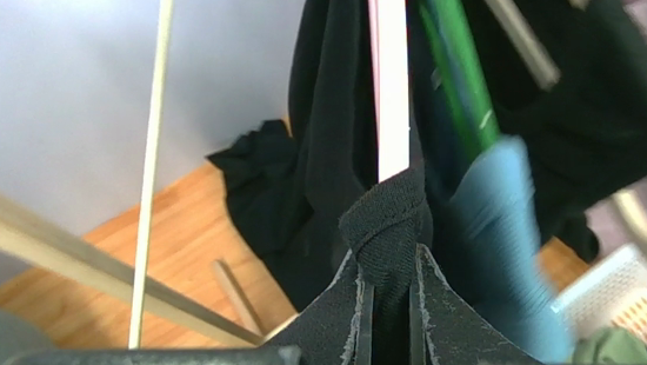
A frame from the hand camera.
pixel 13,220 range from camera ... 26.2 cm
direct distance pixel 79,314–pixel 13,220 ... 50.3 cm
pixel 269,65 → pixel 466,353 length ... 65.5 cm
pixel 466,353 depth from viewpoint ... 7.0 cm
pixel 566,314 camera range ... 48.0 cm
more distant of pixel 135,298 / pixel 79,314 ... pixel 79,314
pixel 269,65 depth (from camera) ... 69.4 cm
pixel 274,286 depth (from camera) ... 66.4 cm
